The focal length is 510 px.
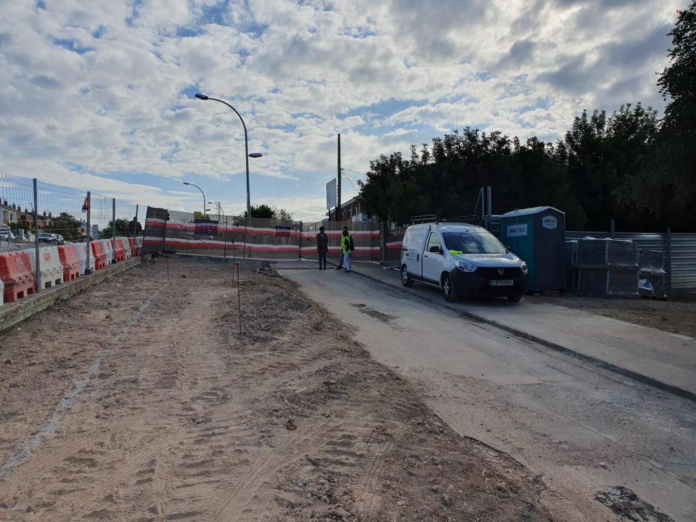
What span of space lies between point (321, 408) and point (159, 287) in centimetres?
1055

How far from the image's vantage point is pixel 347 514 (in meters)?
3.00

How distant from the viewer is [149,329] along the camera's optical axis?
834 cm

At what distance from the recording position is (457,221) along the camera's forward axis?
56.1 feet

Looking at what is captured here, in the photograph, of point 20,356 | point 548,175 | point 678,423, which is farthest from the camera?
point 548,175

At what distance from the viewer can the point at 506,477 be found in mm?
3564

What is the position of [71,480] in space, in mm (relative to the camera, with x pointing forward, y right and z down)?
(3375, -1821, 1446)

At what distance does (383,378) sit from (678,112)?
27.1ft

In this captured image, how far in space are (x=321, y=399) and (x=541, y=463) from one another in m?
2.07

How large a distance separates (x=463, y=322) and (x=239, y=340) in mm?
4764

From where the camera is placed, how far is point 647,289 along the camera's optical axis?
15141 mm

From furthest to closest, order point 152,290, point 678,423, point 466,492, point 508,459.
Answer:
point 152,290 → point 678,423 → point 508,459 → point 466,492

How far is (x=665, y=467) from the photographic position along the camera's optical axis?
3914mm

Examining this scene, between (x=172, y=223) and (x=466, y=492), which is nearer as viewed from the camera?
(x=466, y=492)

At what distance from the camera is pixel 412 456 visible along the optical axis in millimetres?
3818

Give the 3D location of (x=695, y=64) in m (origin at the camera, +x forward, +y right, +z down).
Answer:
(9.77, 6.62, -3.75)

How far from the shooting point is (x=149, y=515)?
9.70ft

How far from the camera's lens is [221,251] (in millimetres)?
26703

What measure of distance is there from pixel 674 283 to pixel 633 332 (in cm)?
1073

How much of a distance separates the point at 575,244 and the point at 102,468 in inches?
531

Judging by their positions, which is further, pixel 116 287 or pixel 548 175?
pixel 548 175

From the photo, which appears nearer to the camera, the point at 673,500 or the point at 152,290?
the point at 673,500

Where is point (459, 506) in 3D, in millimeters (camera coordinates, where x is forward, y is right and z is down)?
(3119, 680, 1489)
